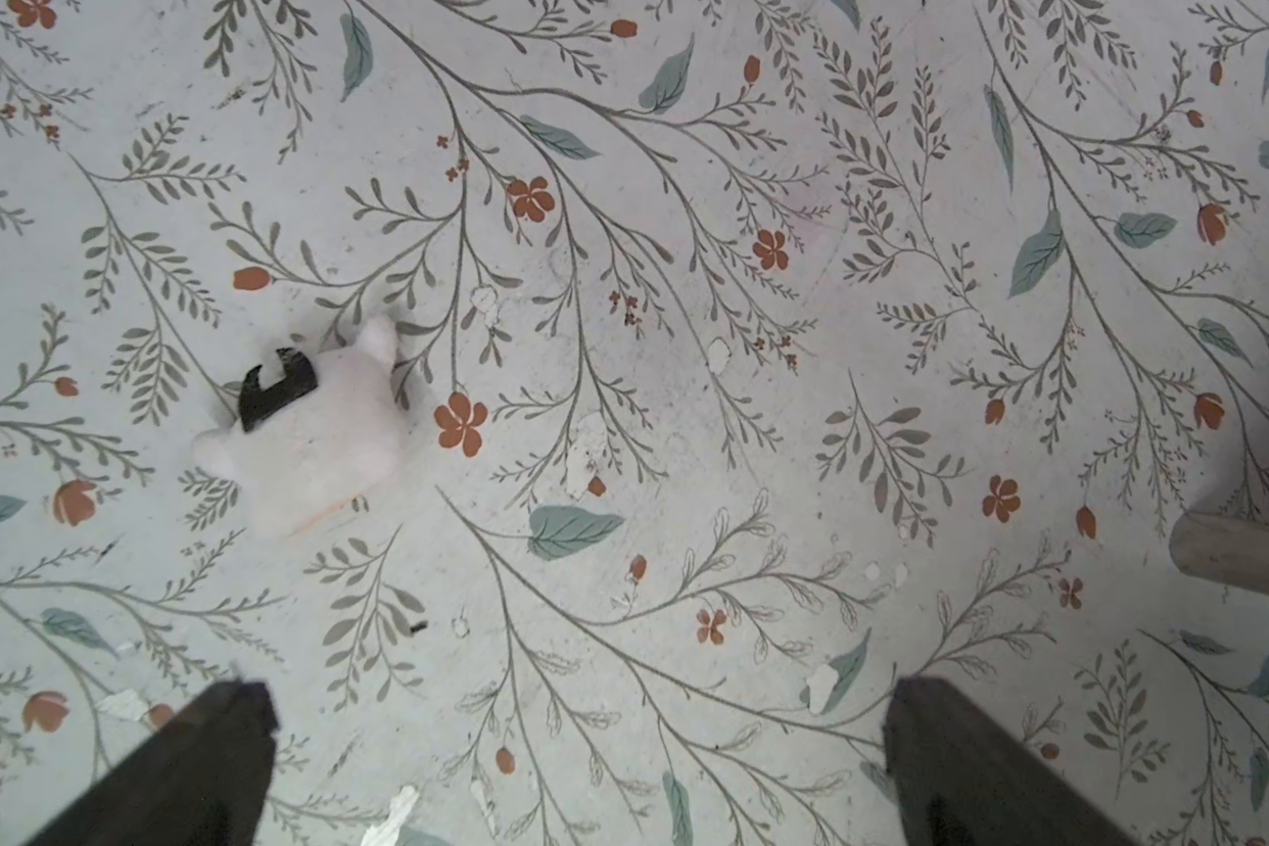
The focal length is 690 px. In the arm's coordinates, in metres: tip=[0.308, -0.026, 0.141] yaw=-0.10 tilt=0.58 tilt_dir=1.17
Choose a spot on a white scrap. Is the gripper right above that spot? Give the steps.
White scrap: pixel (382, 838)
Where the gripper would land: (521, 529)
Error right in the image ≈ -0.042 m
Error up in the image ≈ -0.087 m
Image right, in the arm's axes = (cos(yaw), sin(yaw)) = (cos(-0.10), sin(-0.10)) = (0.995, -0.100)
Image up, in the arm's axes = (-sin(yaw), cos(yaw)) = (0.100, 0.995)
Move = error right × image right + error up × image up = -0.042 × (0.995, -0.100) + (-0.087) × (0.100, 0.995) = (-0.050, -0.082) m
New position = tip + move = (0.308, -0.026) + (-0.050, -0.082) = (0.258, -0.108) m
Distance to move = √((-0.050)² + (-0.082)²) = 0.096 m
Lined up (within 0.02 m)? 0.096 ≥ 0.02, so no
